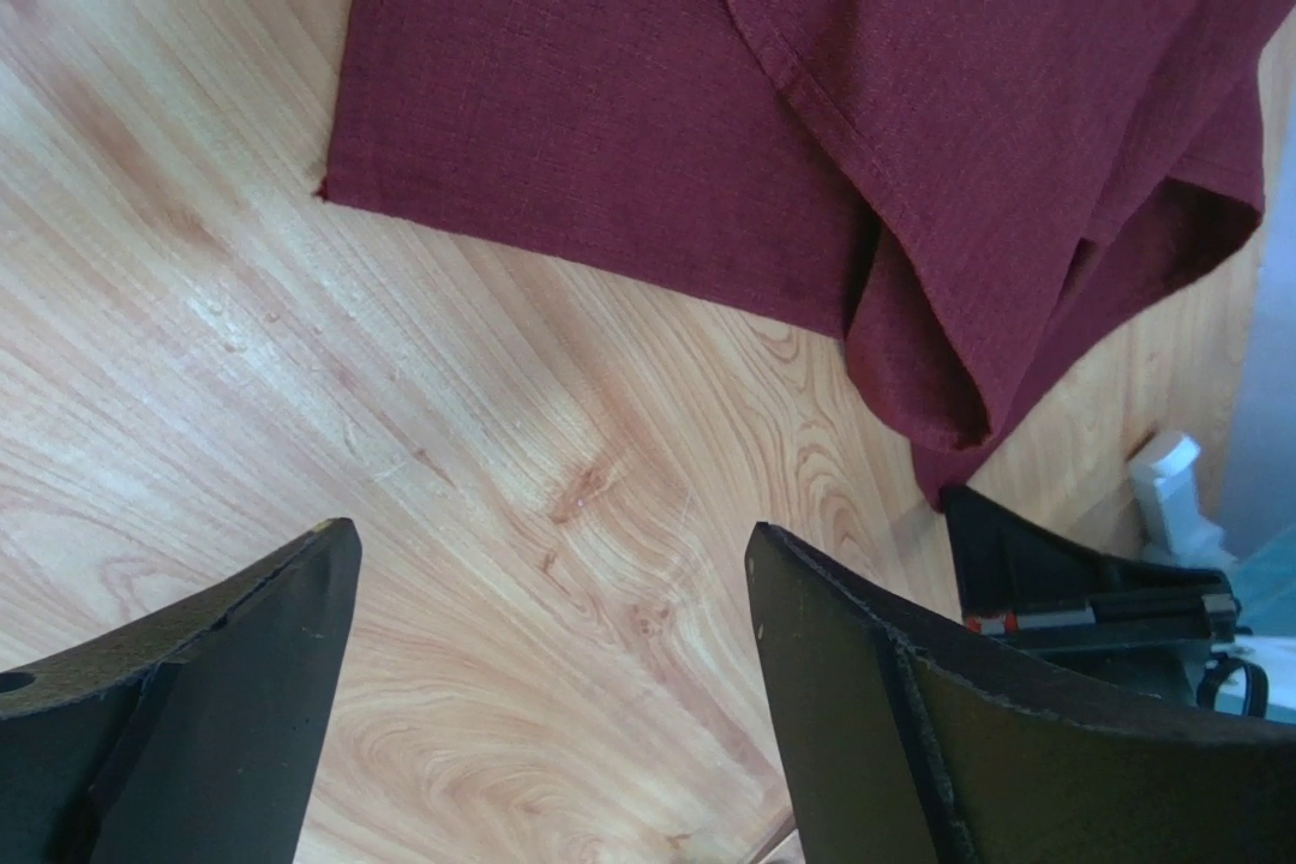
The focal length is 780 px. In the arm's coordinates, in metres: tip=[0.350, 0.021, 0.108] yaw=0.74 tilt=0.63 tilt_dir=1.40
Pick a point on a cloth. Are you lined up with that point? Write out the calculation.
Cloth: at (936, 178)
Spot straight below the gripper: (385, 359)
Error right in the image: about 0.182 m
Error up in the image: about 0.041 m
Image right, in the arm's axes = (cos(yaw), sin(yaw)) = (cos(0.74), sin(0.74)) = (0.738, 0.674)
Image up, in the arm's axes = (-sin(yaw), cos(yaw)) = (-0.674, 0.738)
Move = error right * image right + error up * image up = 0.182 * (0.738, 0.674) + 0.041 * (-0.674, 0.738) = (0.107, 0.153) m
Target = tip + move = (0.350, 0.021) + (0.107, 0.153) = (0.457, 0.174) m
Distance to move = sqrt(0.107^2 + 0.153^2) = 0.187 m
Lined up (within 0.02 m)? 0.187 >= 0.02, so no
